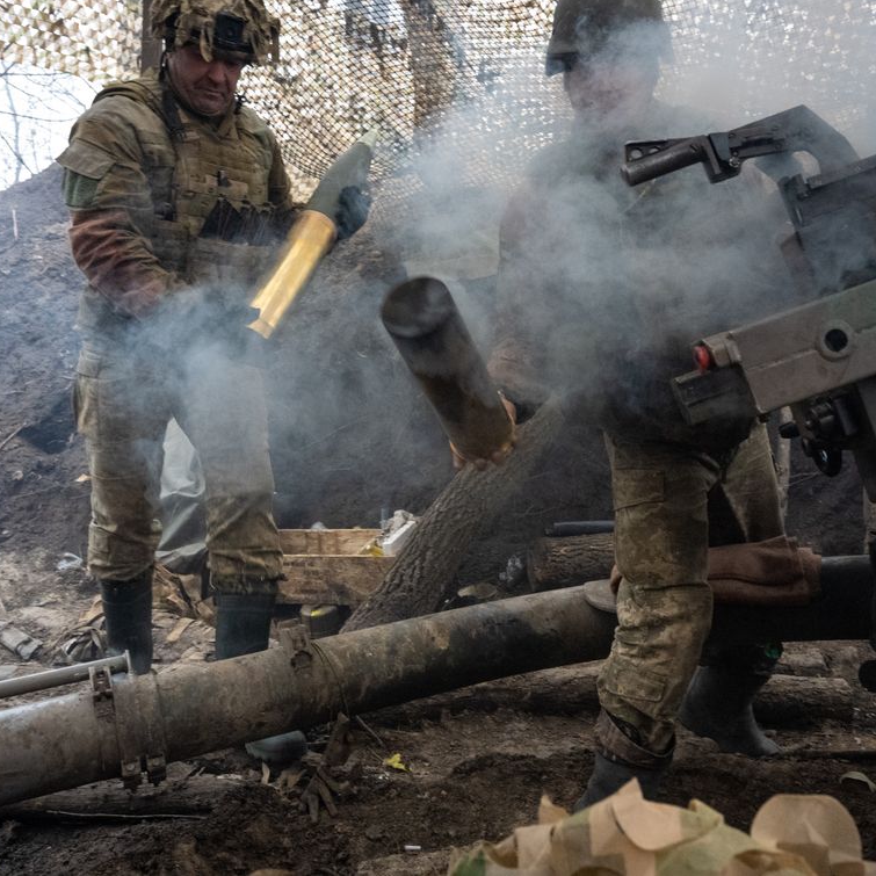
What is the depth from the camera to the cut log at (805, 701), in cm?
380.7
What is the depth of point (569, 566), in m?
4.660
